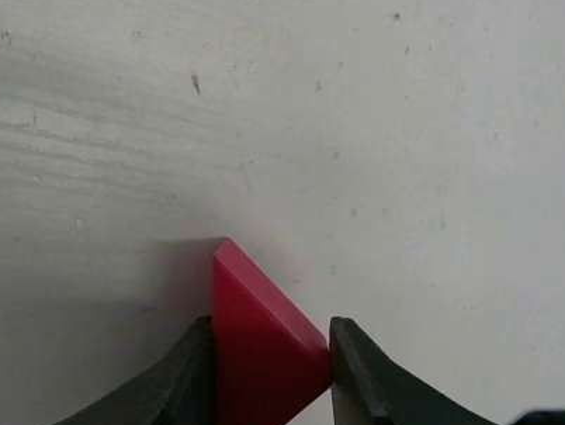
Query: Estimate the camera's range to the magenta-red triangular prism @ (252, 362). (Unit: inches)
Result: 5.2 inches
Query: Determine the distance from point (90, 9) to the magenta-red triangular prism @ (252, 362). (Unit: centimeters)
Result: 8.6 centimeters
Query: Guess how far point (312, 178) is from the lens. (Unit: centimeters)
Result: 16.1 centimeters
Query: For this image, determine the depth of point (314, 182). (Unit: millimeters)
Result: 162 millimeters
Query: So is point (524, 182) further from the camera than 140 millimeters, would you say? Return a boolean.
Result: true
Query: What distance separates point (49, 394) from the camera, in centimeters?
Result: 12.8 centimeters
